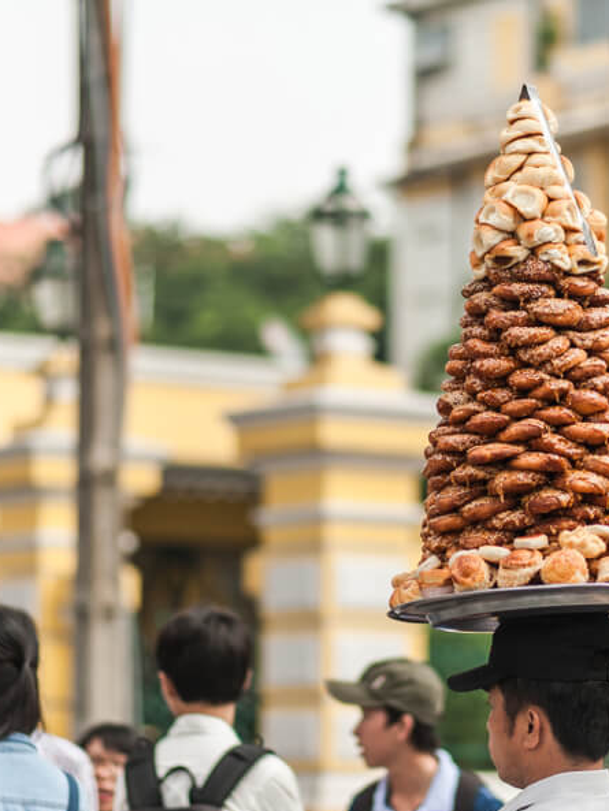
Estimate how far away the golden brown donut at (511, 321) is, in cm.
466.0
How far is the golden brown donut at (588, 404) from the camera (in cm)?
459.8
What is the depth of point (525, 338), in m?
4.613
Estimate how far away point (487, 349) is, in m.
4.695
